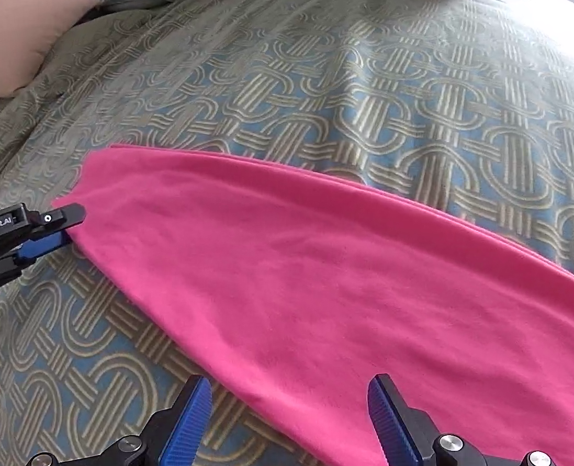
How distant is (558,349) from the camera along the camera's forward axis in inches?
4.50

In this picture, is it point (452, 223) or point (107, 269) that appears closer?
point (452, 223)

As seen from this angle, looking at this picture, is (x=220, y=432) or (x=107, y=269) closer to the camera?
(x=220, y=432)

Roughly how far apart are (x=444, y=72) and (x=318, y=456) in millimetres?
326

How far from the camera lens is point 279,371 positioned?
0.467 ft

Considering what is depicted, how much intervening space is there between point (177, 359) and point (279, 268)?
0.256ft

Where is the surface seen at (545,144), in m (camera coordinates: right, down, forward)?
(0.203, -0.083, 0.193)

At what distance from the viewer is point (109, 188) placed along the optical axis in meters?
0.252

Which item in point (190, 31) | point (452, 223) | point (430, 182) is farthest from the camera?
point (190, 31)

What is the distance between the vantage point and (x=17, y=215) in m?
0.175

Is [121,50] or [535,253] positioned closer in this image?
[535,253]

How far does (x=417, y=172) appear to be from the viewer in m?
0.198

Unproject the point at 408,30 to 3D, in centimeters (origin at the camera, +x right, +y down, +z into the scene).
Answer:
(14.4, -25.9, 32.5)

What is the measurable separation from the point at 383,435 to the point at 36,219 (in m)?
0.251

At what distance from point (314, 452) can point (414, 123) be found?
22.5 centimetres

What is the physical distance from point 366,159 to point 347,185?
0.031 m

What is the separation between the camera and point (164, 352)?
0.558 ft

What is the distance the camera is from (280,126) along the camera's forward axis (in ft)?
0.812

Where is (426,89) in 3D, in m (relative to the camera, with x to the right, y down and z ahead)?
(0.119, -0.132, 0.248)

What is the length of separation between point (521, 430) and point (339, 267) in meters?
0.126

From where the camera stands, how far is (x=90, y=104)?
39.7 cm

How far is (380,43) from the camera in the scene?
12.13 inches

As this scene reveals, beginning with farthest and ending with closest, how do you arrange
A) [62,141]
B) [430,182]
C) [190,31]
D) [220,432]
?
[190,31] → [62,141] → [430,182] → [220,432]
